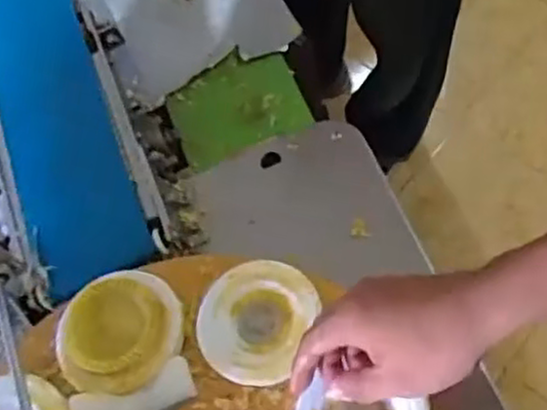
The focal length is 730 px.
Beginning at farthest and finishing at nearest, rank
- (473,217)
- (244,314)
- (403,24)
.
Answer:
1. (473,217)
2. (403,24)
3. (244,314)

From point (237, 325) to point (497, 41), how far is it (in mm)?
1268

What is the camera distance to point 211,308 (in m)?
0.61

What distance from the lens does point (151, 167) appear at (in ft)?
2.32

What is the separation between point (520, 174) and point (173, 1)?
3.003 ft

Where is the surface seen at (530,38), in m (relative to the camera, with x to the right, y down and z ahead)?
(0.597, -0.390, 1.630)

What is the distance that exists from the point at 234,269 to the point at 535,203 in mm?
1048

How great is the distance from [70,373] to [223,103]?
13.53 inches

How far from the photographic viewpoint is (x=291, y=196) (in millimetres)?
724

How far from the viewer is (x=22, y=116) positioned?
0.79 m

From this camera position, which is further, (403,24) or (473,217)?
(473,217)

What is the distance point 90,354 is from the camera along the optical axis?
0.60 meters

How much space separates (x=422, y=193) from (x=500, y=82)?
12.60 inches

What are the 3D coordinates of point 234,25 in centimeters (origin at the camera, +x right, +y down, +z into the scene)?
(-4.3, -20.9, 86.5)

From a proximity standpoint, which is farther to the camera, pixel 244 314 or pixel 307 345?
pixel 244 314

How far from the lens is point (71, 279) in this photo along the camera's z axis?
2.215 ft

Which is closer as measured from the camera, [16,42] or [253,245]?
[253,245]

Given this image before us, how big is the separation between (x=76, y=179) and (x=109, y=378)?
0.761 feet

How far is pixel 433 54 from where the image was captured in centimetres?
113.2

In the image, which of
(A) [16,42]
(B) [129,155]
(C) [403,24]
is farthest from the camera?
(C) [403,24]

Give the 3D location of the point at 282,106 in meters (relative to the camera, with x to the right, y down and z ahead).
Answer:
(0.011, -0.107, 0.800)

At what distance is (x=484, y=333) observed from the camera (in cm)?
43.4

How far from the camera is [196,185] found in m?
0.73
